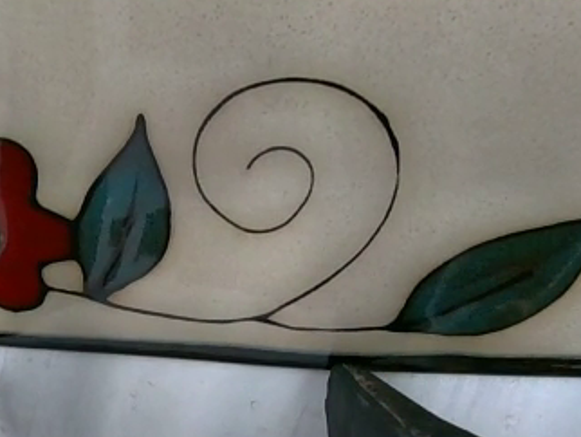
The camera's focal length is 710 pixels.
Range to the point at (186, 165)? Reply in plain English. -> The point at (186, 165) sits about 11.7 cm away.
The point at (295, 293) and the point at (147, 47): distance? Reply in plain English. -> Straight line: 5.5 cm.
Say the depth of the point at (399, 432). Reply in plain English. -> It's 10.3 cm away.
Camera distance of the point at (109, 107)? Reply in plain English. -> About 11.0 cm from the camera.
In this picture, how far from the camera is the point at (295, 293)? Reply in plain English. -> Close to 13.6 cm.
